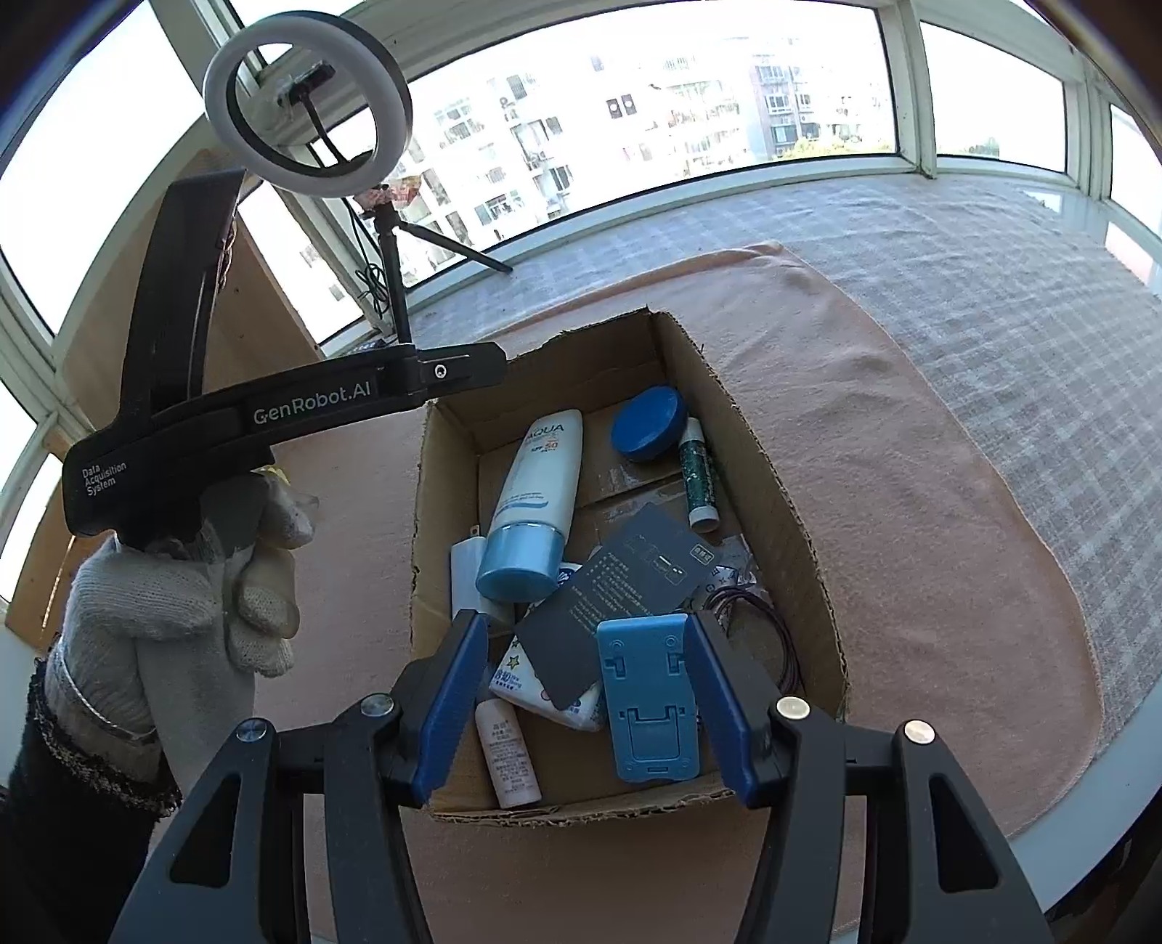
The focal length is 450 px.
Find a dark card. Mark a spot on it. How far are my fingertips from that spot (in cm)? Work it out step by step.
Where the fingertips would meet: at (587, 628), depth ≈ 12.9 cm
Dark card: at (616, 602), depth ≈ 19.7 cm
Forward = object depth - fingertip depth = 19.7 - 12.9 = 6.8 cm
Right of the fingertips ≈ 1.4 cm
Down from the fingertips ≈ 0.7 cm
Total distance = sqrt(forward^2 + right^2 + down^2) = sqrt(6.8^2 + 1.4^2 + 0.7^2) = 7.0 cm
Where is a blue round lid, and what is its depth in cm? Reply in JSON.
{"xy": [648, 424], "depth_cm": 26.9}
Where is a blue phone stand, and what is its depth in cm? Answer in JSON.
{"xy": [650, 697], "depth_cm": 16.8}
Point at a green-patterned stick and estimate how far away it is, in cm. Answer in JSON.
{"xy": [699, 473], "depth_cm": 23.7}
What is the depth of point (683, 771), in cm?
16.6
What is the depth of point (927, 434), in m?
0.22
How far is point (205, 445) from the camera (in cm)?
8.5
